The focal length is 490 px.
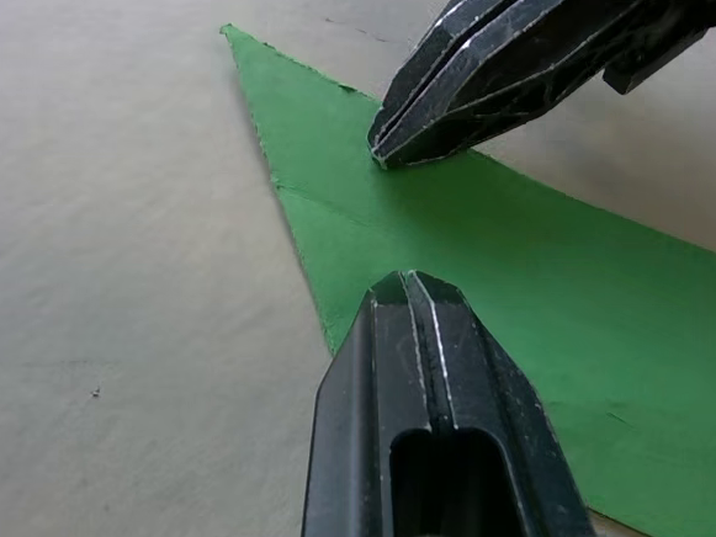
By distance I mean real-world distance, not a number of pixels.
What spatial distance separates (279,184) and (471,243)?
0.146 feet

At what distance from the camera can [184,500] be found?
78mm

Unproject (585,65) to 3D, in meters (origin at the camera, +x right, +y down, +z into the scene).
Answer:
(0.049, -0.043, 0.101)

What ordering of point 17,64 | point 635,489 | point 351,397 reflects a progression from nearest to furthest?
point 351,397 < point 635,489 < point 17,64

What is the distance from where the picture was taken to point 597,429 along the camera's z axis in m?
0.092

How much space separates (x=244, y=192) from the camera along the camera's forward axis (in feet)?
0.346

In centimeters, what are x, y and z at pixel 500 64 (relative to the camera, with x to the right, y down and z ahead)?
(2.8, -4.0, 9.3)

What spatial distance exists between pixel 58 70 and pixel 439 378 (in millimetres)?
113

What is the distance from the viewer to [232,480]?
8.0cm

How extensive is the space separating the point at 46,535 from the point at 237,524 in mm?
27

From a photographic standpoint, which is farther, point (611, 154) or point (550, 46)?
point (611, 154)

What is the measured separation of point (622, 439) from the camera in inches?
3.63

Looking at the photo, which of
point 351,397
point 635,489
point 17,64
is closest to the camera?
point 351,397

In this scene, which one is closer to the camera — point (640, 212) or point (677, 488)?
point (677, 488)

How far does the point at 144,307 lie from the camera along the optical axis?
9.1 centimetres

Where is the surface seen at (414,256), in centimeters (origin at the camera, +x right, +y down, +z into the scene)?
(1.2, -0.3, 10.3)

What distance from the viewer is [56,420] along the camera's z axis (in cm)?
8.0

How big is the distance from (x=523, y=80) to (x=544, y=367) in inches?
2.28

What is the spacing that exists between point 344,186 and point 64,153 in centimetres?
6.0

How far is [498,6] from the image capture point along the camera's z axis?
0.299 ft

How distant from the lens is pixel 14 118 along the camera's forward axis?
0.105 m

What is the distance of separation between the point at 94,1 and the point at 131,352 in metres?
0.098
